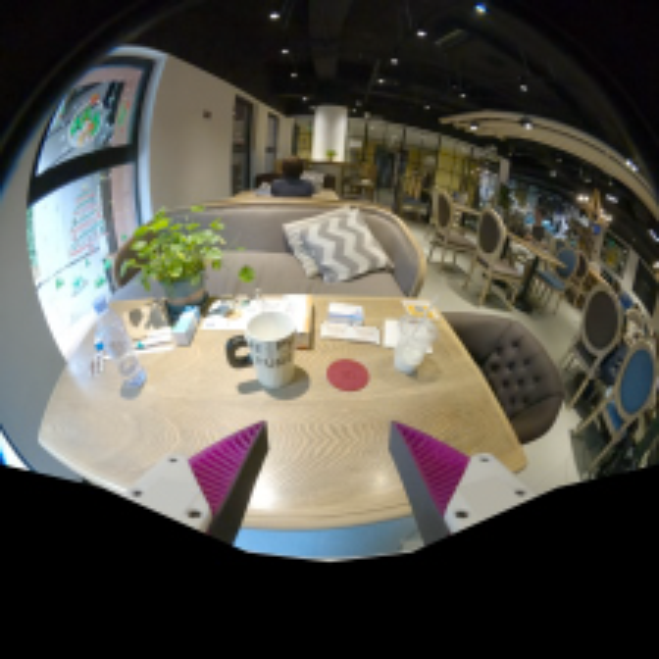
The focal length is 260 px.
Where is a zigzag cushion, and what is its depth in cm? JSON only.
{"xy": [333, 242], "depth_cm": 134.8}
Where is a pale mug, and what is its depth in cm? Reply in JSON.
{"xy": [269, 351], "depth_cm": 42.4}
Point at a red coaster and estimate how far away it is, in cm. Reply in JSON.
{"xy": [348, 375], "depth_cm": 54.0}
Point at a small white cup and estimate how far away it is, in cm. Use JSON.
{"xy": [413, 345], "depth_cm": 52.1}
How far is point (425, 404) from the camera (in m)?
0.488
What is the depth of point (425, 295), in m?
2.434
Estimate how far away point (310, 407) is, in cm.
46.5
